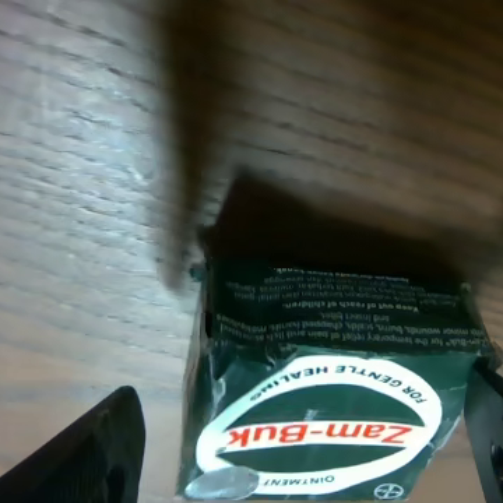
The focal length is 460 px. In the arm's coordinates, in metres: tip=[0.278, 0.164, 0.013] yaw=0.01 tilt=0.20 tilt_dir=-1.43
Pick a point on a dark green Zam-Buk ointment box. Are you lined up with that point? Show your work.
Dark green Zam-Buk ointment box: pixel (336, 354)
Spot straight below the gripper: (288, 416)
Error right in the picture: about 0.008 m
Error up in the picture: about 0.023 m
Picture right, in the arm's axes = (cos(yaw), sin(yaw)) = (cos(0.01), sin(0.01)) = (1.000, 0.010)
Picture up, in the arm's axes = (-sin(yaw), cos(yaw)) = (-0.010, 1.000)
Move = error right * picture right + error up * picture up = 0.008 * (1.000, 0.010) + 0.023 * (-0.010, 1.000) = (0.008, 0.023) m
New position = tip + move = (0.278, 0.164) + (0.008, 0.023) = (0.286, 0.187) m
Length of the move = sqrt(0.008^2 + 0.023^2) = 0.024 m
Lined up (within 0.02 m)? 0.024 >= 0.02, so no
